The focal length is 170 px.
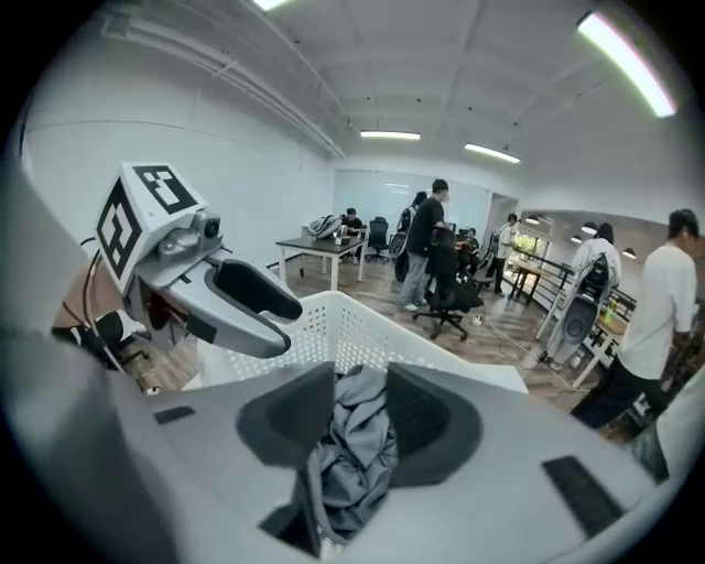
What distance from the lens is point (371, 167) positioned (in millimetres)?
4138

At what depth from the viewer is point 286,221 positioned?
336.9 cm

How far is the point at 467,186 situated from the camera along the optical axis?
368.0 centimetres

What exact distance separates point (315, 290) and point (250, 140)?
2719mm

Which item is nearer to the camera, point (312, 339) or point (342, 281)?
point (312, 339)

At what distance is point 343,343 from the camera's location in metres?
0.352

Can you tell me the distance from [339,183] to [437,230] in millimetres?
4116

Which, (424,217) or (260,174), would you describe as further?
(260,174)

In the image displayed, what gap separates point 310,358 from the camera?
33.1 cm

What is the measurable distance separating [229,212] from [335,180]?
340.4cm

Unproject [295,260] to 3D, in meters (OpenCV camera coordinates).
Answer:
(-1.426, -0.453, 3.714)

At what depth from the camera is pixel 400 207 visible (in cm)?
431.2

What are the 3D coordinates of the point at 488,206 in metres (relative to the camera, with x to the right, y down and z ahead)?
(3.638, -2.038, 3.679)

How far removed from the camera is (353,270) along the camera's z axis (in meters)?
3.493

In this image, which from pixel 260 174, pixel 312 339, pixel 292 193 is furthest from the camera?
pixel 292 193

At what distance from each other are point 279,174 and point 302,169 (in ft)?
2.586

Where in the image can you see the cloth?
[353, 453]

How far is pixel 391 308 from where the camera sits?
221.9 centimetres
